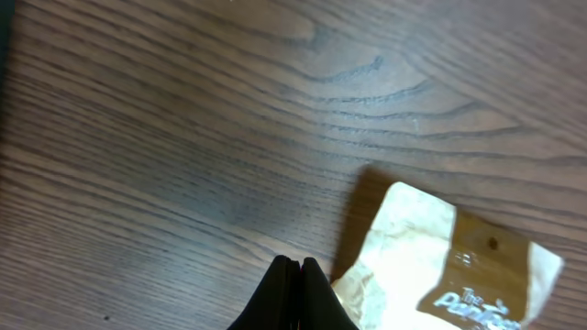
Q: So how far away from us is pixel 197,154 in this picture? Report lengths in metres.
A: Roughly 0.168 m from the viewpoint.
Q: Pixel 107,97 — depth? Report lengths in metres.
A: Approximately 0.157 m.
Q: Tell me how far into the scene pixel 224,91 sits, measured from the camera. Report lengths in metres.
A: The camera is 0.159 m from pixel 224,91.
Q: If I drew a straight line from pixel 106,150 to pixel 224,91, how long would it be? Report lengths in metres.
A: Best guess: 0.074 m.
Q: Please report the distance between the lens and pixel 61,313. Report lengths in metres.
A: 0.194 m, roughly.
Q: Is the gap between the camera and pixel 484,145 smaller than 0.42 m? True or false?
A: true
